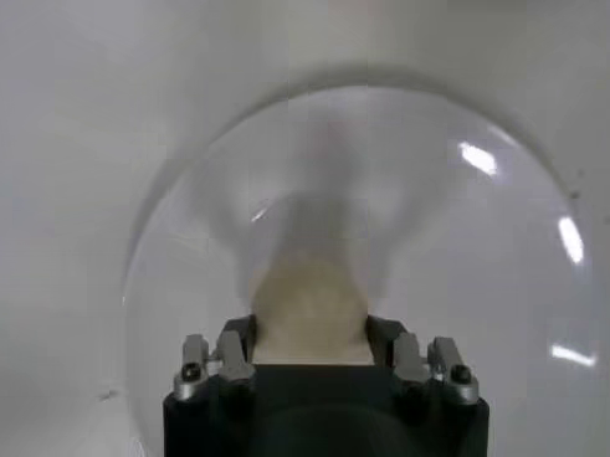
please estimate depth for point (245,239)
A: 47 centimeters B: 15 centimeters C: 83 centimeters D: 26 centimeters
D: 26 centimeters
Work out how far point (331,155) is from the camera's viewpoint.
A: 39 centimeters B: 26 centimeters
B: 26 centimeters
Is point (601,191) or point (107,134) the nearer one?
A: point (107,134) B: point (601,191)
A: point (107,134)
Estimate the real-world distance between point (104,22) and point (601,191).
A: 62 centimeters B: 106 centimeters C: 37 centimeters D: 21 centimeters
C: 37 centimeters
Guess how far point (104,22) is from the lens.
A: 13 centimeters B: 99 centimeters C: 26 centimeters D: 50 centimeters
C: 26 centimeters
